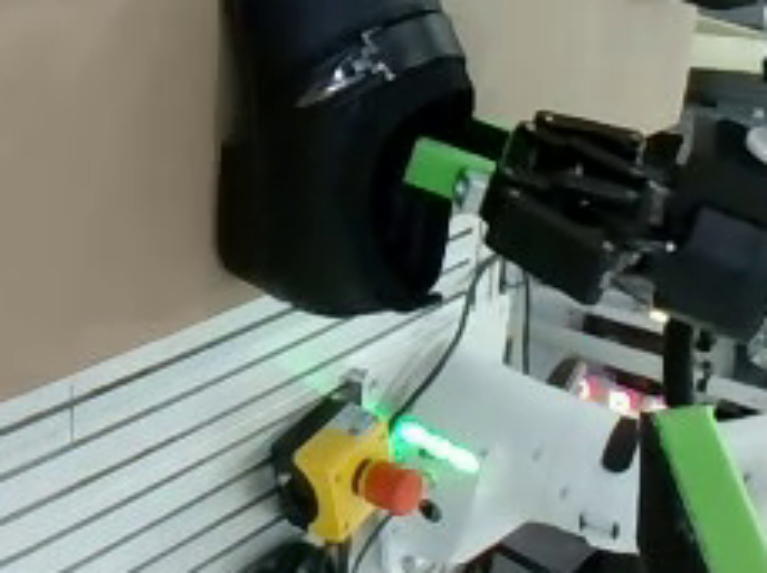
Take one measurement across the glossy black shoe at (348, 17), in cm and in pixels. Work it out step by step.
Actual span ≈ 9.8 cm
Opposite edges: (225, 16), (446, 19)
Span in pixels = √((446 − 225)² + (19 − 16)²) = 221 px
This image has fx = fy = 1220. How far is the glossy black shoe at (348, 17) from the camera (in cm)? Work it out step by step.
Distance from the camera = focal length × actual span ÷ span in pixels = 1220 × 9.8 ÷ 221 = 54.1 cm
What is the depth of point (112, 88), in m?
0.502
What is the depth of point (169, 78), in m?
0.528
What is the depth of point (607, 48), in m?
0.903
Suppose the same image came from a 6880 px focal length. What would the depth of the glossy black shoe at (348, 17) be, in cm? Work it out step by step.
Distance from the camera = focal length × actual span ÷ span in pixels = 6880 × 9.8 ÷ 221 = 305.1 cm
